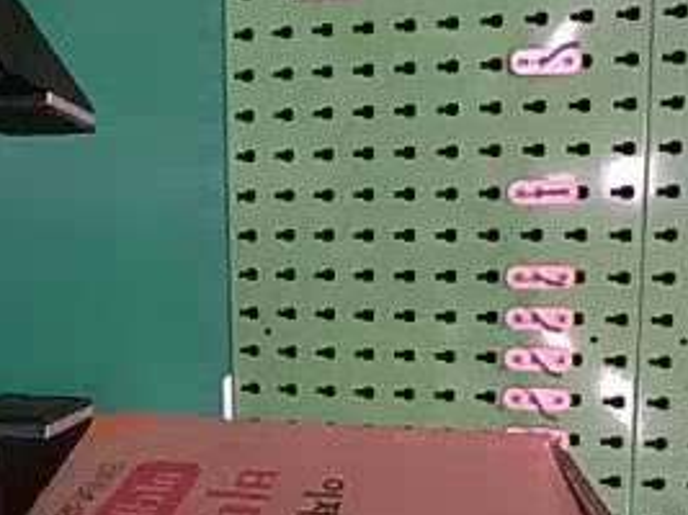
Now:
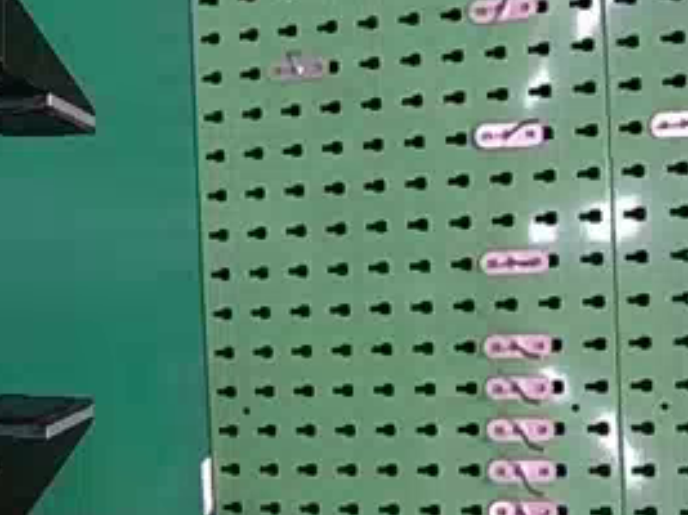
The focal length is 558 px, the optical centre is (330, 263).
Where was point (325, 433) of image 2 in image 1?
[345, 357]
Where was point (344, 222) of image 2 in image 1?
[372, 147]
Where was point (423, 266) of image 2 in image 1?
[450, 194]
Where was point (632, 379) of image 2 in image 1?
[653, 314]
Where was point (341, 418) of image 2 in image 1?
[361, 342]
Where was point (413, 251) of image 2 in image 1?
[441, 178]
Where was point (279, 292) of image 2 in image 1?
[304, 215]
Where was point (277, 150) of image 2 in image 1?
[307, 71]
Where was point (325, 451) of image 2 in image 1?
[344, 374]
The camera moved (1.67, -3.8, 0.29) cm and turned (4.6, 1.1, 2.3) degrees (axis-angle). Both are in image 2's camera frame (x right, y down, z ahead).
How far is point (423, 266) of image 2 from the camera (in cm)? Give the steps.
Same point in image 1: (450, 194)
Lens distortion: small
Without the rotation = (450, 194) rotated by (-4.6, -1.1, -2.3) degrees = (436, 235)
Shift in y = 235 − 266 = -31 px
Pixels from centre = 235 − 263 = -28 px
Depth = (focal length × move down − pixels from centre × move ahead) ÷ shift = (558 × (-3.8) − (-28) × 0.29) ÷ (-31) = (-2120.4 − (-8.12)) ÷ (-31) = -2112.28 ÷ (-31) = 68.1 cm
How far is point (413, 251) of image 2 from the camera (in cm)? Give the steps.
Same point in image 1: (441, 178)
Lens distortion: small
Without the rotation = (441, 178) rotated by (-4.6, -1.1, -2.3) degrees = (426, 219)
Shift in y = 219 − 251 = -32 px
Pixels from centre = 219 − 263 = -44 px
Depth = (focal length × move down − pixels from centre × move ahead) ÷ shift = (558 × (-3.8) − (-44) × 0.29) ÷ (-32) = (-2120.4 − (-12.76)) ÷ (-32) = -2107.64 ÷ (-32) = 65.9 cm
